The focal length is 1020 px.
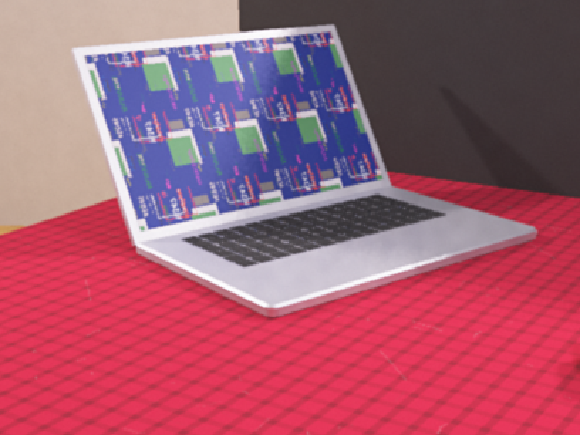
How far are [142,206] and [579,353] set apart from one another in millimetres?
468

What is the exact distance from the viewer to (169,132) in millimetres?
1078

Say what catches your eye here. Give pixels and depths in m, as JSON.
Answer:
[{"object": "laptop", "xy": [265, 171], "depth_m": 1.127}]

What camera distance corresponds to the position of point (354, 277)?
90.9 cm

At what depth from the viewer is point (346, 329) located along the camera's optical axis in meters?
0.828

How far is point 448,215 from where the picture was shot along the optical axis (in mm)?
1091

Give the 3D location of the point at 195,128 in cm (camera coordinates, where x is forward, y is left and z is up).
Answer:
(109.6, 10.0, 9.5)

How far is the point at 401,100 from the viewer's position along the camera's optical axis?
4.237 feet

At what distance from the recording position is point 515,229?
1038 mm

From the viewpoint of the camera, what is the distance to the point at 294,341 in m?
0.805

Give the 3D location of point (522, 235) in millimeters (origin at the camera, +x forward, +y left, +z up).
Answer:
(1026, -236, -18)

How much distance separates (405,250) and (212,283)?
194 mm

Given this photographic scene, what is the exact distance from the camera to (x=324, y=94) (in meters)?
1.204
